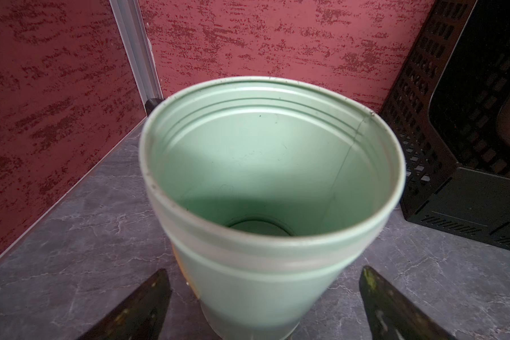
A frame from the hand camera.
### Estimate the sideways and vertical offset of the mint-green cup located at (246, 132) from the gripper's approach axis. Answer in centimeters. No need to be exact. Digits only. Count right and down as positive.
[-1, -5]

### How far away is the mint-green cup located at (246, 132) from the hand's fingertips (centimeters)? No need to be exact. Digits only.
8

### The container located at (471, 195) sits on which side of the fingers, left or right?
right

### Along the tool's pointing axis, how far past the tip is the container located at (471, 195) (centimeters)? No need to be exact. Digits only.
10

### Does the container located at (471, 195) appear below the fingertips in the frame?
no

